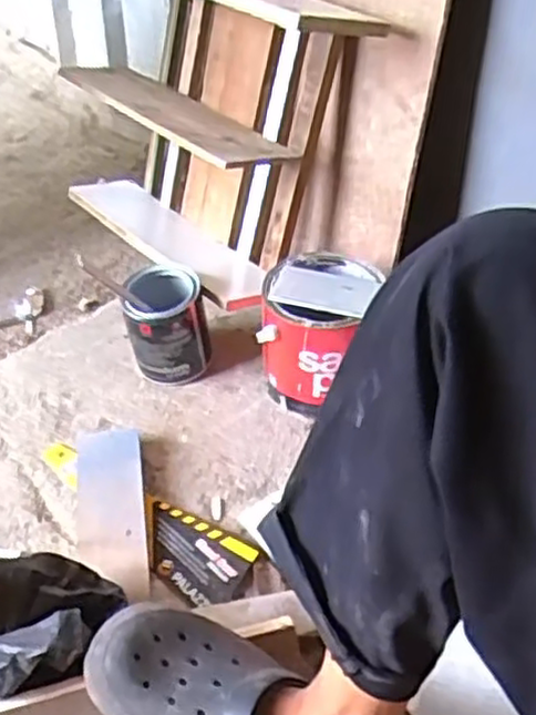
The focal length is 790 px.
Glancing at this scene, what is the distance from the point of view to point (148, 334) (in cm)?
101.7

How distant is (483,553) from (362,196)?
27.36 inches

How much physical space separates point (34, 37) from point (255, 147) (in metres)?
1.117

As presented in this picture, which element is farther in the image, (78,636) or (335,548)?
(78,636)

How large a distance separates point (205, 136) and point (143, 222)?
0.215m

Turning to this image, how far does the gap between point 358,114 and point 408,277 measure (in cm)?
59.1

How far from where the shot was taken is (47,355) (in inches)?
43.71

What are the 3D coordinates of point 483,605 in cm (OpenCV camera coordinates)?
(12.5, 14.5, 46.8)

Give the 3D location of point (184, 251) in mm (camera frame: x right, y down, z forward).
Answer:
(-125, -156, 1176)

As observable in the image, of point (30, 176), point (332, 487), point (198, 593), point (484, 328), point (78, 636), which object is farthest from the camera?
point (30, 176)

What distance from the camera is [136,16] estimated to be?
4.946 feet

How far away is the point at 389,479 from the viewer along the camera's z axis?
0.493 metres

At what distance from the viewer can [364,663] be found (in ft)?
1.840

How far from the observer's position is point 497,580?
1.503ft

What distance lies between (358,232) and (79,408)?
17.53 inches

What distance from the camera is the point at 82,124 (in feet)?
5.637

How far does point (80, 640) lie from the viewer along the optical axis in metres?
0.673

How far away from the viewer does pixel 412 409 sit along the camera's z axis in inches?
18.51

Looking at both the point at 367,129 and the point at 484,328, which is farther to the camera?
the point at 367,129

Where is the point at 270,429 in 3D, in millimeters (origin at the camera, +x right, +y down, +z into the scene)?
(3, 95, 1032)

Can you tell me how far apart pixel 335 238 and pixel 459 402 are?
74.7 centimetres

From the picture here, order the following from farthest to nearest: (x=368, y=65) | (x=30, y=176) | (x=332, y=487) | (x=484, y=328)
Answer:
(x=30, y=176) → (x=368, y=65) → (x=332, y=487) → (x=484, y=328)

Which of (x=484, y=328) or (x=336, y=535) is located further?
(x=336, y=535)
